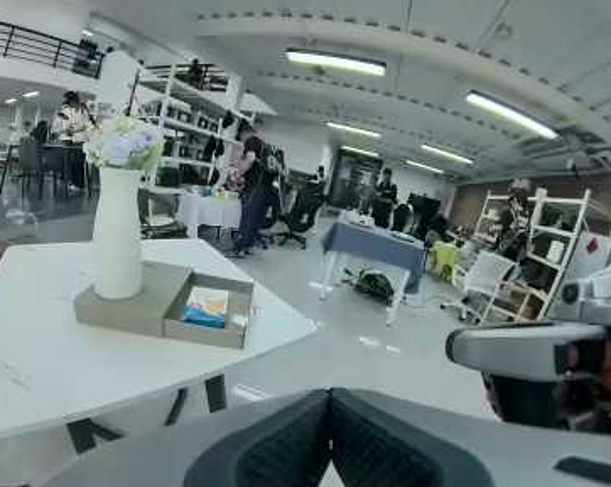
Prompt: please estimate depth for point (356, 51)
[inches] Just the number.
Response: 110.5

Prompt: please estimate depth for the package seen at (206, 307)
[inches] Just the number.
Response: 20.9

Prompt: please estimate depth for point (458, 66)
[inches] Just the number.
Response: 85.2

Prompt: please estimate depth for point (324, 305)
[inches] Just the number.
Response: 92.5

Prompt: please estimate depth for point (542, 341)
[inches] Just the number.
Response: 4.1

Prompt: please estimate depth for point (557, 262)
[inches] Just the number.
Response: 90.6

